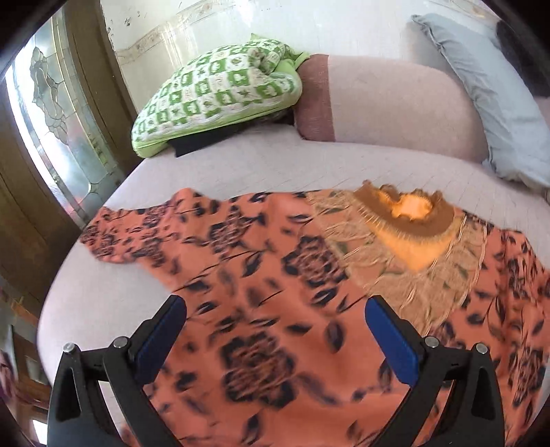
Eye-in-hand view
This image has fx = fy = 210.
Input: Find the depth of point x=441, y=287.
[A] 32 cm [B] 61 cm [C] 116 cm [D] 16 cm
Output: D
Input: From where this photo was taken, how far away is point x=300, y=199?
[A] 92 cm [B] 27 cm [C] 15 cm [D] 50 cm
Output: B
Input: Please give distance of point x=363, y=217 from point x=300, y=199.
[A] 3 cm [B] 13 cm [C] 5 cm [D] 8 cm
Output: D
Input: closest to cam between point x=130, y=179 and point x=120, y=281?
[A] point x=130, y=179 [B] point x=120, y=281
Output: B
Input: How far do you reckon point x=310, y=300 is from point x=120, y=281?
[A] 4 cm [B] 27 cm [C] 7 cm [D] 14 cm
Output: B
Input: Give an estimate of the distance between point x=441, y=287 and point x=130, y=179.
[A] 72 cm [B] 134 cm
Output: A
